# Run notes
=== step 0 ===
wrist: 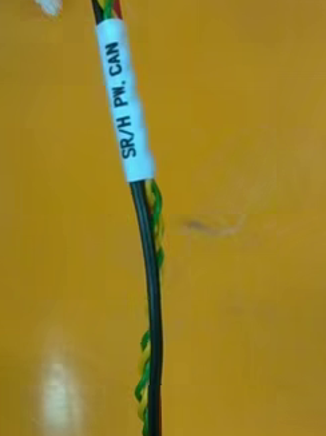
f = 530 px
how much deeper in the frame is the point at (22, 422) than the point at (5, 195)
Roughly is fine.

32 mm

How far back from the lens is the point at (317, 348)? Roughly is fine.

173 mm

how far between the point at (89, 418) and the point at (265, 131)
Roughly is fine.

116 mm

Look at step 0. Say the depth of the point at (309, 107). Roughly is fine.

144 mm

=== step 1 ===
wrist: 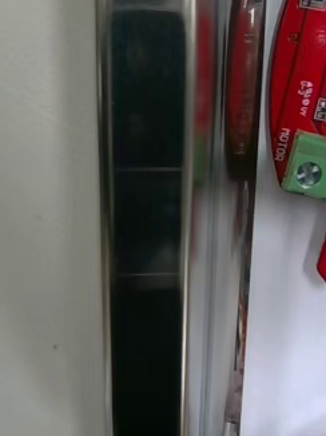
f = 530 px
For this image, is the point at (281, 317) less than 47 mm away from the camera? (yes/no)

no

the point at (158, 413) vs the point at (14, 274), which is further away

the point at (14, 274)

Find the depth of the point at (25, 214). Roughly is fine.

103 mm

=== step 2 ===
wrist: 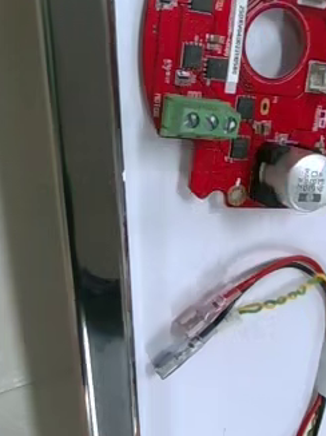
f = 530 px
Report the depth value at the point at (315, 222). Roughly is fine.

184 mm

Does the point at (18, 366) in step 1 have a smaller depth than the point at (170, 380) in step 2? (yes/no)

yes

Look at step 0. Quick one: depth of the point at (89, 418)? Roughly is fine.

185 mm

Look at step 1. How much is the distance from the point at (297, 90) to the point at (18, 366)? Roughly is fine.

80 mm

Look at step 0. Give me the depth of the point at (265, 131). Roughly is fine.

147 mm

